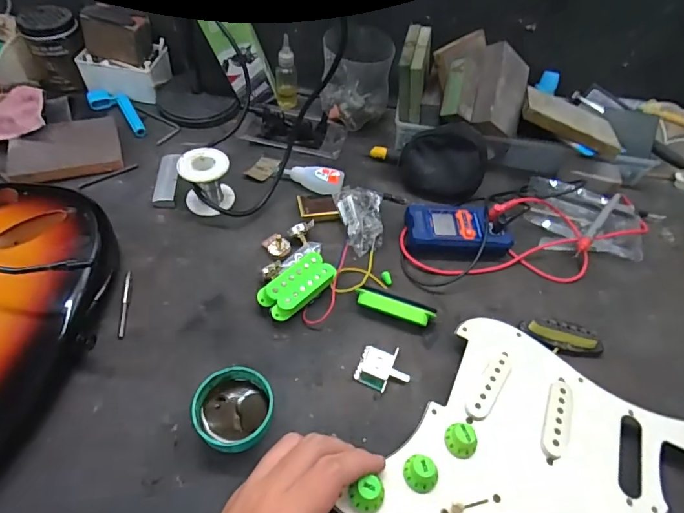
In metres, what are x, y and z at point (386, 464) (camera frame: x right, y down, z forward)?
(0.033, 0.153, 0.320)

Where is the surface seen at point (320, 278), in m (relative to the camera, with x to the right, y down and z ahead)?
(-0.021, 0.022, 0.427)

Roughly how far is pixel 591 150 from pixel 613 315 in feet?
0.646

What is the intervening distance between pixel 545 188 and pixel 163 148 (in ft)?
1.616

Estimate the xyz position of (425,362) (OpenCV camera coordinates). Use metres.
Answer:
(0.077, 0.099, 0.403)

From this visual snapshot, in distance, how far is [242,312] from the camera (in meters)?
0.422

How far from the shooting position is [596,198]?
54.8 cm

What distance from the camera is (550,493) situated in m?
0.318

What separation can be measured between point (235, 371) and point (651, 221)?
1.737ft

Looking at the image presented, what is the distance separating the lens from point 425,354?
40.9 cm

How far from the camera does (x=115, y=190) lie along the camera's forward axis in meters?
0.512

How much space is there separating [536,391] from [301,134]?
1.361ft

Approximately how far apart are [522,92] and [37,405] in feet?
1.996

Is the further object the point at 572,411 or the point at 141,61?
the point at 141,61

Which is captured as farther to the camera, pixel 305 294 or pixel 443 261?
pixel 443 261

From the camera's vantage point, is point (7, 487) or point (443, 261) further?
point (443, 261)

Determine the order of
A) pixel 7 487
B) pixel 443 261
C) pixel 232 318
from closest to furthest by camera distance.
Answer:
pixel 7 487, pixel 232 318, pixel 443 261

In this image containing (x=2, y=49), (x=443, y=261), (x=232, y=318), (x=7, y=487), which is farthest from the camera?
(x=2, y=49)

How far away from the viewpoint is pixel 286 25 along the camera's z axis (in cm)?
56.7

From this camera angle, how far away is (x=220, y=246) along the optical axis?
0.470m

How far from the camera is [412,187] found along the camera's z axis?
0.538 meters

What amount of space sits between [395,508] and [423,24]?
0.545 meters

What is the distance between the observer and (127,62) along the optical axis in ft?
1.950
